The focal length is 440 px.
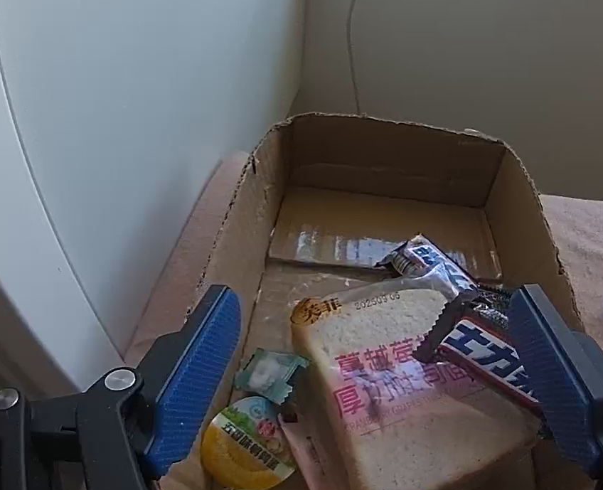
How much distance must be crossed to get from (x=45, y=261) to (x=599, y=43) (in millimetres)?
801

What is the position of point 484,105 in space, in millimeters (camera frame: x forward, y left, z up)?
(677, -314, 237)

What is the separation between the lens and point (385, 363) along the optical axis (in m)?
0.18

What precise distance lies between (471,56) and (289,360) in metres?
0.63

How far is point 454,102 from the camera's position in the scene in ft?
2.24

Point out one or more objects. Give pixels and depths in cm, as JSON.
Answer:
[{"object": "jelly cup", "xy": [245, 442], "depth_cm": 17.2}, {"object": "bread slice", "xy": [411, 421], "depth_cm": 16.6}]

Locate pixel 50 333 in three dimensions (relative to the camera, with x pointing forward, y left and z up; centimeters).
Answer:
(15.2, 10.1, -3.9)

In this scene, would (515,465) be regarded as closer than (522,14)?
Yes

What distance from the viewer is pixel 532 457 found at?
17.8cm

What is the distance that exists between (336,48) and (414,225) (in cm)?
47.4

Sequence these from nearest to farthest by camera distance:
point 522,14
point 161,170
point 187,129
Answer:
point 161,170 → point 187,129 → point 522,14

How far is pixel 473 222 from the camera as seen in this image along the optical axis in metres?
0.30

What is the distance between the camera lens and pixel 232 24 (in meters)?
0.33

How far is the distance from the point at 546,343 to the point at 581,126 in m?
0.78

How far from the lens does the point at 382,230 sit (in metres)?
0.29

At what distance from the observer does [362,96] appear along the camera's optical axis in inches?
27.84

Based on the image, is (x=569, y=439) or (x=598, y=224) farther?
(x=598, y=224)

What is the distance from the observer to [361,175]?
0.32 meters
